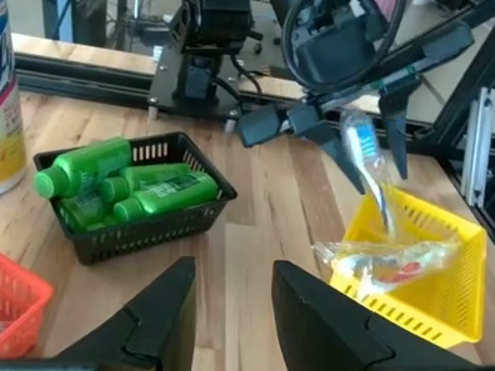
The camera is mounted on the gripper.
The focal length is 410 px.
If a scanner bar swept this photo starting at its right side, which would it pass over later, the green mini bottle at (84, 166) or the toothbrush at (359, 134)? The green mini bottle.
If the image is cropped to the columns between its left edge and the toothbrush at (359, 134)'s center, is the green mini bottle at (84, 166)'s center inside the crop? Yes.
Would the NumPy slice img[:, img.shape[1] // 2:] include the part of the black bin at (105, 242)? No.
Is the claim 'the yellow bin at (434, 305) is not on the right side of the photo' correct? No.
